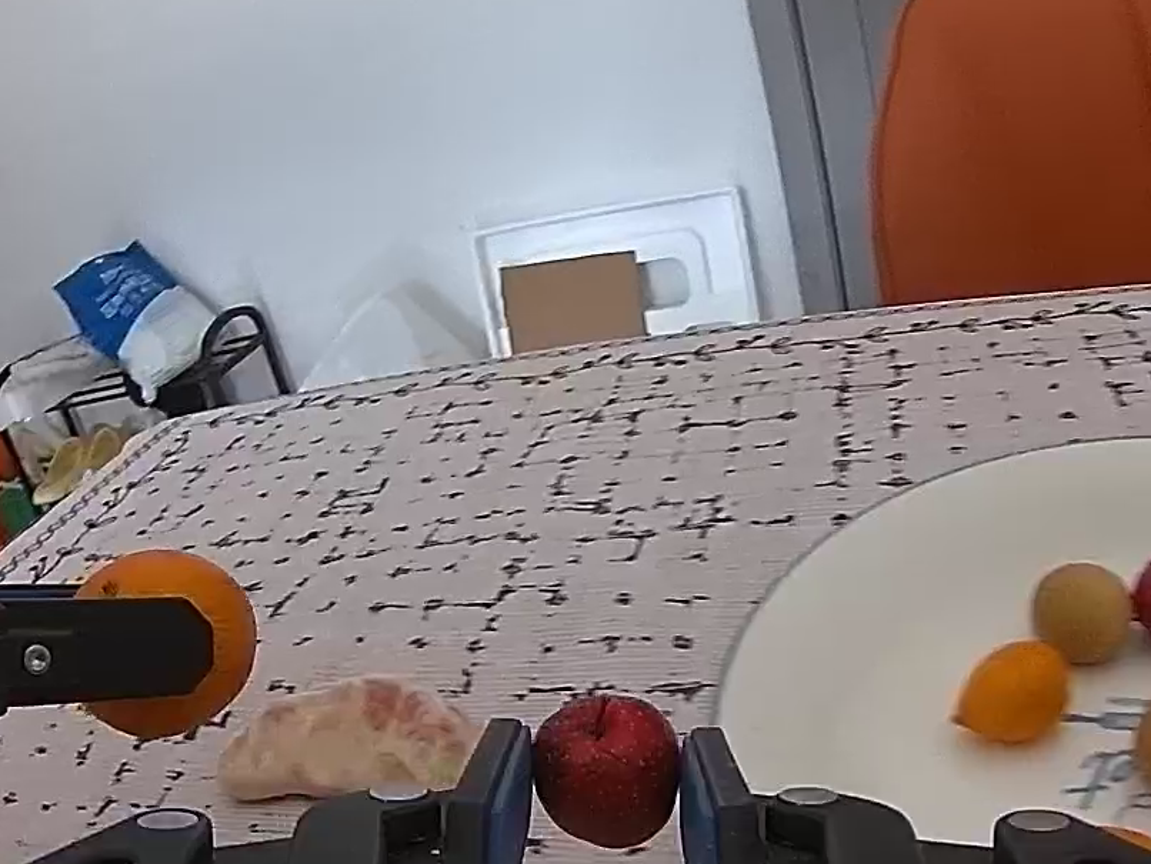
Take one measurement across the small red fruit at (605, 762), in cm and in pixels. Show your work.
True size ≈ 1.9 cm
Edge pixels: (592, 844), (618, 693)
Size in pixels = √((618 - 592)² + (844 - 693)²) = 153 px
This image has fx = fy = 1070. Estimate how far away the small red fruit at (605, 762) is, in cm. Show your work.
Distance = focal length · true size / size in pixels = 1070 · 1.9 / 153 = 13.3 cm
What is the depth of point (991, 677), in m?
0.234
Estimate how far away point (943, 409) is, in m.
0.398
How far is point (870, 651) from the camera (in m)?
0.260
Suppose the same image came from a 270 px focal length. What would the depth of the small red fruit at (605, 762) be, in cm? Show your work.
Distance = focal length · true size / size in pixels = 270 · 1.9 / 153 = 3.4 cm
